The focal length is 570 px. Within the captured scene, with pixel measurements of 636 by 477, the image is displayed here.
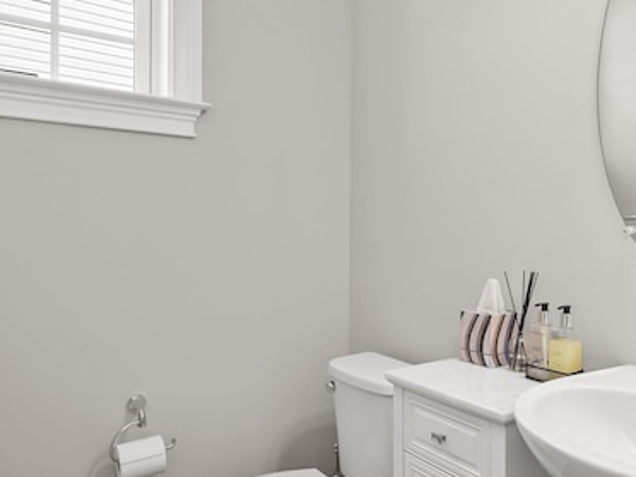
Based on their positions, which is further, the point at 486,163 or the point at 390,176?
the point at 390,176

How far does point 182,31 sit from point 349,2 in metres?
0.68

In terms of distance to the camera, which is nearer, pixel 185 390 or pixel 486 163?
pixel 486 163

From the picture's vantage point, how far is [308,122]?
2115mm

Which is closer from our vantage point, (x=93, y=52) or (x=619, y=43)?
(x=619, y=43)

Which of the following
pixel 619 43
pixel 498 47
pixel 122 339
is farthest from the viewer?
pixel 122 339

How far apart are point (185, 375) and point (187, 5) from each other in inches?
46.8

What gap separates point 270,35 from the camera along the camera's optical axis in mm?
2038

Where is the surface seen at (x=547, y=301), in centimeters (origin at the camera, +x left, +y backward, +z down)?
(-58, -137, 16)

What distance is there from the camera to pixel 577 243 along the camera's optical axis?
1.30m

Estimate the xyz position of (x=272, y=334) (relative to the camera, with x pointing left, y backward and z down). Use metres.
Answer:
(0.15, -2.06, 0.34)

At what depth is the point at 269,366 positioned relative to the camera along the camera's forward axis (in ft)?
6.74

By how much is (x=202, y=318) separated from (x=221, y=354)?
0.14m

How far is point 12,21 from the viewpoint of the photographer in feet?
5.89

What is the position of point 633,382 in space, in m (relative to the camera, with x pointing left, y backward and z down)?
(-0.61, -1.04, 0.28)

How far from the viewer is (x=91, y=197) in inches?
69.6

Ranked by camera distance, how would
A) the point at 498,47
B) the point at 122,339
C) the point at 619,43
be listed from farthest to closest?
1. the point at 122,339
2. the point at 498,47
3. the point at 619,43

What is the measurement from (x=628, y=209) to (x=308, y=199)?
3.90 feet

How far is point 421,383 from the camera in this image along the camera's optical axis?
4.17ft

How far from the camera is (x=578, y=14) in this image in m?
1.28

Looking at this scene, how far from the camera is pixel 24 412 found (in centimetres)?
169

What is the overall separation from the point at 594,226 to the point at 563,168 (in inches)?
6.6

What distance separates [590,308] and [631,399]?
0.32 m
